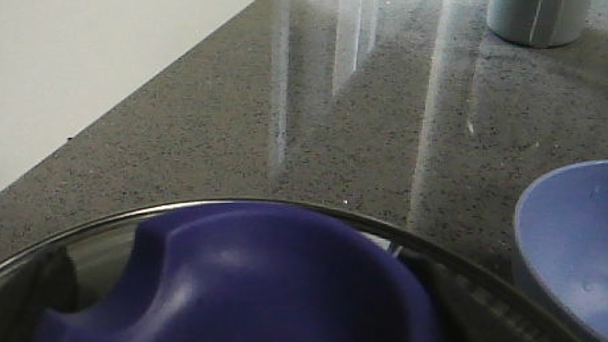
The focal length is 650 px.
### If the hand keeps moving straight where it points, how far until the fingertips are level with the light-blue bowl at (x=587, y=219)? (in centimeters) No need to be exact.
22

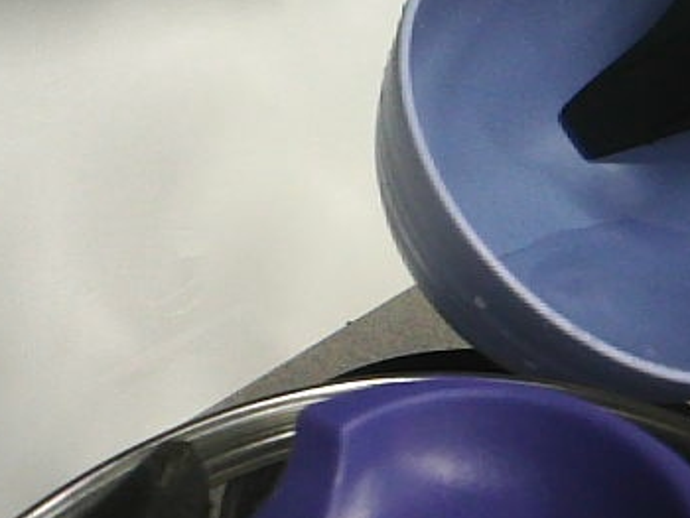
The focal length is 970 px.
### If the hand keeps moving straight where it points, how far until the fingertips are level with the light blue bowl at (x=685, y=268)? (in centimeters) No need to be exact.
19

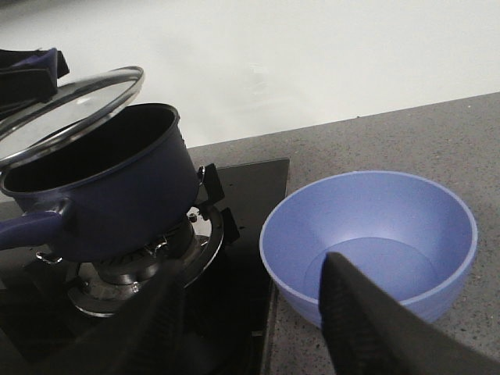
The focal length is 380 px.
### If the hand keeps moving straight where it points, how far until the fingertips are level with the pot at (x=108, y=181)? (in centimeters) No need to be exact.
19

